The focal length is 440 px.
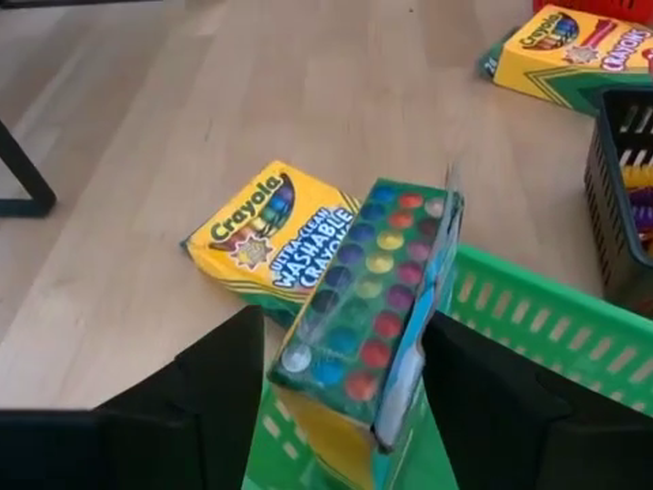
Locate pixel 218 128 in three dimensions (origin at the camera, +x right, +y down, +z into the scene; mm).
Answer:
(-82, -88, 328)

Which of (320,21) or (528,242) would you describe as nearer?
(528,242)

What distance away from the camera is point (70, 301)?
246 mm

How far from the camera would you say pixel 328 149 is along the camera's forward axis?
301 millimetres

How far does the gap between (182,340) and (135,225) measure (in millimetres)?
96

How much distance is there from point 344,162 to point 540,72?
0.484 feet

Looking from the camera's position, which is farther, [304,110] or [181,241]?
[304,110]

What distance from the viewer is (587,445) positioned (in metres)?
0.05

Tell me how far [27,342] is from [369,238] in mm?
222

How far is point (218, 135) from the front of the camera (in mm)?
323

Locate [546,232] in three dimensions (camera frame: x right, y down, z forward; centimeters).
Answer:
(11.7, -0.7, 24.3)

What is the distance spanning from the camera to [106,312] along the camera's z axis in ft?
0.79

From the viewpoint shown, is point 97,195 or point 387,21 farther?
point 387,21

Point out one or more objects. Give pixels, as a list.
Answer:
- paint-set box (363, 306)

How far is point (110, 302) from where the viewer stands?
24.3 cm

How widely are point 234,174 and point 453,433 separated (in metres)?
0.24

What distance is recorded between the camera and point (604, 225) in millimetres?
215

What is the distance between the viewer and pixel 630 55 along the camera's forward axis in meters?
0.30
